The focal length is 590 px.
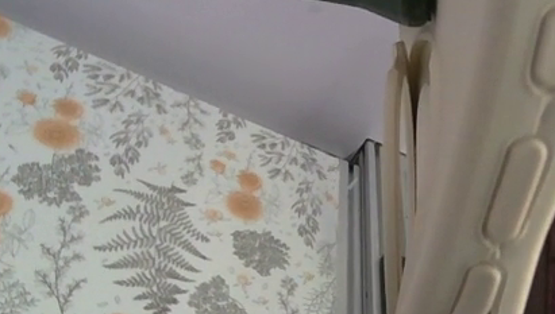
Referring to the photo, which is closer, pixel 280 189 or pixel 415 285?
pixel 415 285

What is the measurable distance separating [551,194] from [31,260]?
0.493 metres

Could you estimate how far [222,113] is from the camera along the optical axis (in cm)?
73.4

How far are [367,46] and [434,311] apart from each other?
27.48 inches

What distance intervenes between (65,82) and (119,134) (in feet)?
0.282

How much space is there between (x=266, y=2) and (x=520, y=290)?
68.5 centimetres

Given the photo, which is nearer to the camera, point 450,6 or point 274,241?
point 450,6

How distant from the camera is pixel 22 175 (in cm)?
54.8

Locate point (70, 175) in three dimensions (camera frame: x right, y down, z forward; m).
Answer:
(-0.187, 0.017, 0.570)

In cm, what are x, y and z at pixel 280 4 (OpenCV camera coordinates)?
(0.5, -18.7, 71.7)

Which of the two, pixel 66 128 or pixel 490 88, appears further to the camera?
pixel 66 128

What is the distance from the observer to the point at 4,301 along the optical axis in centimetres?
45.9

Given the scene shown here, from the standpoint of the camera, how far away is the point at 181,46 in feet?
2.498

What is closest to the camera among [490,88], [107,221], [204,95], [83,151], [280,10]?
[490,88]

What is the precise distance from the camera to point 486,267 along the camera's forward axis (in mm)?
61

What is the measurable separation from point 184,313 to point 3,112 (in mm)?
263

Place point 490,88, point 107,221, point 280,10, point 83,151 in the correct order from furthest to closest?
point 280,10, point 83,151, point 107,221, point 490,88

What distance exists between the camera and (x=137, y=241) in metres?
0.545

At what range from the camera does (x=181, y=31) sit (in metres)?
0.748

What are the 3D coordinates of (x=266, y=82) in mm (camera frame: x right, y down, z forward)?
(-12, -98, 781)

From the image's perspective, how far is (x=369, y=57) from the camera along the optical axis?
29.38 inches

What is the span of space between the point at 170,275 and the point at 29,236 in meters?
0.117

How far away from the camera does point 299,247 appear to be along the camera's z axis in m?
0.621
